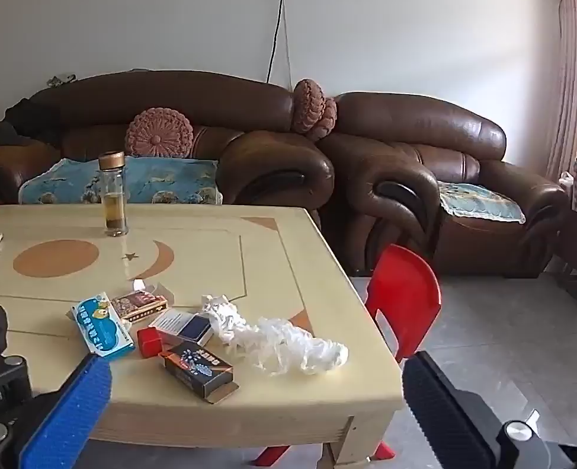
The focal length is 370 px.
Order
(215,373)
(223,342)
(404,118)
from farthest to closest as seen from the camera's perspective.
(404,118) > (223,342) > (215,373)

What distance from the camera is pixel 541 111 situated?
2.42m

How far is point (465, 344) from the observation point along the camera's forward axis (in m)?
1.30

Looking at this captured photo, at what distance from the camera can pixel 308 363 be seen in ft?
1.52

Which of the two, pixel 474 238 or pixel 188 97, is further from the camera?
pixel 188 97

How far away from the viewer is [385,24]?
211.4cm

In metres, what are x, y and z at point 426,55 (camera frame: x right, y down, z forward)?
(0.990, -1.254, 2.211)

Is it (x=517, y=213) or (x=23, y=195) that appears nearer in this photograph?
(x=23, y=195)

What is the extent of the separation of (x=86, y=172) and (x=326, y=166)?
1.09m

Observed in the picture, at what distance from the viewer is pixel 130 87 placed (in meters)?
1.84

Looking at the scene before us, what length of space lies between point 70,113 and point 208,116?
843 mm

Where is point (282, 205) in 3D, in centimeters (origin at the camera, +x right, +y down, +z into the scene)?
(-2.6, -12.2, 153.2)

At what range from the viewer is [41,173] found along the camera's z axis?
1.53 meters

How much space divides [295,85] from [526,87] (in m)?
1.94

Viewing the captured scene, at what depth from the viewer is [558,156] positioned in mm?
2386

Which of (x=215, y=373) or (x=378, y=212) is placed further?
(x=378, y=212)

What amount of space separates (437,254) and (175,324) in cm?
149.4

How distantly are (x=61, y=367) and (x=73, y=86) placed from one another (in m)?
2.03

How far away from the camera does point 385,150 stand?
5.634 feet

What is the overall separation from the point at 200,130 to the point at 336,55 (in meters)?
1.02

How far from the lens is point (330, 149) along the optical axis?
1.96 meters

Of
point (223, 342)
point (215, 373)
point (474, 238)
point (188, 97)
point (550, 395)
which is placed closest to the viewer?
point (215, 373)

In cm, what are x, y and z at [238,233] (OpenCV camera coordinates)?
(-12.6, -0.2, 91.6)
